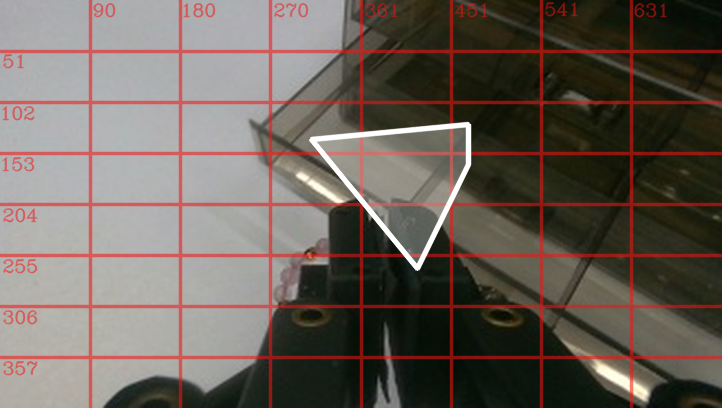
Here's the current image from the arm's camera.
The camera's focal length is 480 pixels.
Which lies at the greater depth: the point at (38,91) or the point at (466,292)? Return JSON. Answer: {"value": "point at (38,91)"}
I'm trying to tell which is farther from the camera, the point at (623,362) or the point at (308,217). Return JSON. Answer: {"value": "point at (308,217)"}
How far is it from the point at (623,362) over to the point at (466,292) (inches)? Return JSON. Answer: {"value_in": 5.3}
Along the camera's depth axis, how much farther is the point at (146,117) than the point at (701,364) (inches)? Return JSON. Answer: {"value_in": 2.7}
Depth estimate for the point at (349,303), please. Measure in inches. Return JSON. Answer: {"value_in": 3.1}
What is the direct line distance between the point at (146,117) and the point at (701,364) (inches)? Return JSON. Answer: {"value_in": 12.8}
